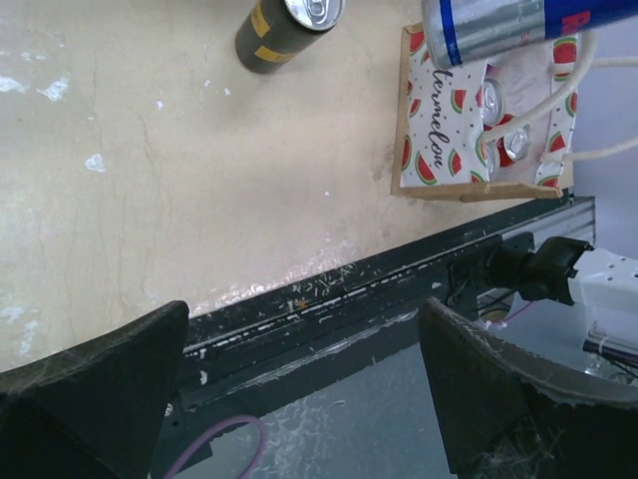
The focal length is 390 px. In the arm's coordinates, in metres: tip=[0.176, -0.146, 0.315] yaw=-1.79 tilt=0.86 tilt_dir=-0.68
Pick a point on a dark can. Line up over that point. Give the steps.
Dark can: pixel (280, 27)
Where the gripper would land: (182, 244)
Offset right in the image ≈ 0.061 m
Offset up in the image ≈ 0.186 m
Image right, in the arm's axes = (cos(yaw), sin(yaw)) = (cos(-1.79), sin(-1.79)) = (-0.217, -0.976)
Image up, in the arm's axes = (-sin(yaw), cos(yaw)) = (0.976, -0.217)
Move = offset right × image right + offset up × image up = 0.061 × (-0.217, -0.976) + 0.186 × (0.976, -0.217) = (0.168, -0.100) m
New position = tip + move = (0.176, -0.146) + (0.168, -0.100) = (0.344, -0.246) m
Distance to move = √(0.168² + (-0.100)²) = 0.196 m
Already lined up (within 0.02 m)? 0.196 ≥ 0.02, so no
